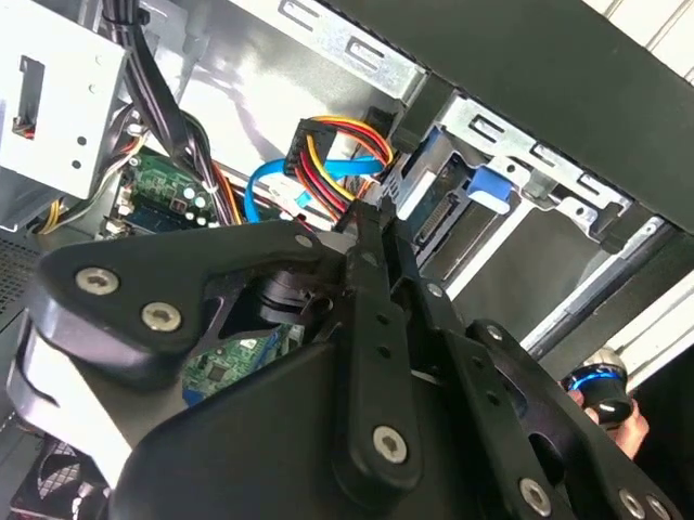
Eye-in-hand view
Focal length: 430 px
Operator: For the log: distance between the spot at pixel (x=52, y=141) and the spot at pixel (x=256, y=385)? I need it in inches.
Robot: 5.4 in
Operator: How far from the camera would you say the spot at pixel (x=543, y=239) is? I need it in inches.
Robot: 9.5 in
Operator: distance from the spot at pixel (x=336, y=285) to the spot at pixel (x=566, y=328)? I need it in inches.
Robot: 4.9 in
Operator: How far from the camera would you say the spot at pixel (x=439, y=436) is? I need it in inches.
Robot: 3.1 in
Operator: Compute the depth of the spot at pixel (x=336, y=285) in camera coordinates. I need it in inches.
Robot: 4.5 in
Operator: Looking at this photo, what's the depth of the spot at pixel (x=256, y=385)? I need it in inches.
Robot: 2.8 in
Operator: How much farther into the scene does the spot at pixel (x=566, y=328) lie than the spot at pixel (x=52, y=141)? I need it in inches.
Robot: 1.3 in
